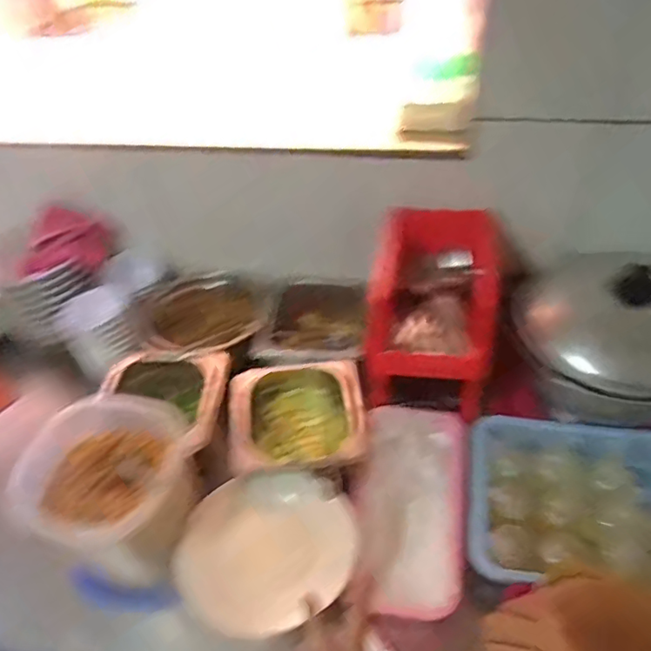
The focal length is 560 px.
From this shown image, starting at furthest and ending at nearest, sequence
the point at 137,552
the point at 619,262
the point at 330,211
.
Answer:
the point at 330,211 → the point at 619,262 → the point at 137,552

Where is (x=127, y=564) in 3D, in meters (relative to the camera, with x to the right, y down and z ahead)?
(-0.222, 0.269, 0.598)

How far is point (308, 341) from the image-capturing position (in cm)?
89.2

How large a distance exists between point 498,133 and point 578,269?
18.6 centimetres

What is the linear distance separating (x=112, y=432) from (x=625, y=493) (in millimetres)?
595

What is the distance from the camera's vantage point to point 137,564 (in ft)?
1.97

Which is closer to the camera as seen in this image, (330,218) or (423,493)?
(423,493)

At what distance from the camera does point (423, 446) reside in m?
0.72

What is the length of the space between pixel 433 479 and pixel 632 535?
23.0 centimetres

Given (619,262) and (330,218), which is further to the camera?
(330,218)

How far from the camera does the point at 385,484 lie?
707mm

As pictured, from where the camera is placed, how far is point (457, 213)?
773 mm

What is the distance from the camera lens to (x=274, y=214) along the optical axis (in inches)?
34.21

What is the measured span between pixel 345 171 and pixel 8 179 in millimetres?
728

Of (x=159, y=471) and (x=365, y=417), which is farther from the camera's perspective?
(x=365, y=417)

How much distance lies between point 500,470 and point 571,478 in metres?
0.08

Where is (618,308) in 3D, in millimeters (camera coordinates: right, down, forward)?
(350, -16, 682)

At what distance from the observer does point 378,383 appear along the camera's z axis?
75.5 cm

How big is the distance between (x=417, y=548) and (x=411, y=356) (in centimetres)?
24.2

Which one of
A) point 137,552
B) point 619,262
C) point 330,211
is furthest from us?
point 330,211

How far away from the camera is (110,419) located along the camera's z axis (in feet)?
2.07

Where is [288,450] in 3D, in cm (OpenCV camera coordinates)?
(-4.5, 15.8, 68.5)

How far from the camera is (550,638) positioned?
273 mm
